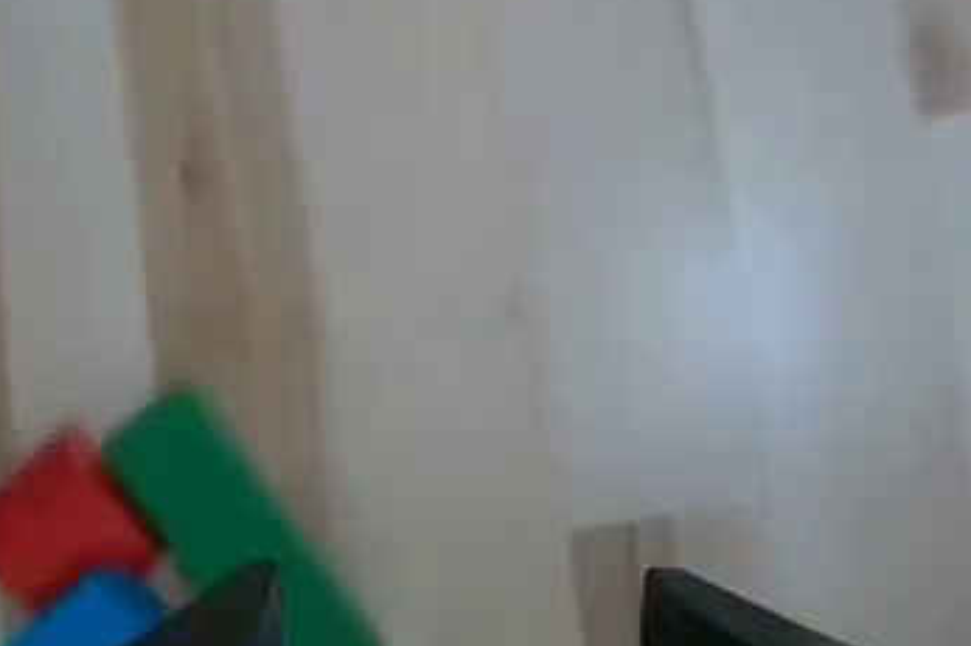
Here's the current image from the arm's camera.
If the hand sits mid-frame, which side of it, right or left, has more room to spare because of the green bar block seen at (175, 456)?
right
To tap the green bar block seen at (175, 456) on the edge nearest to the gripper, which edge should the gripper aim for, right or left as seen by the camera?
right
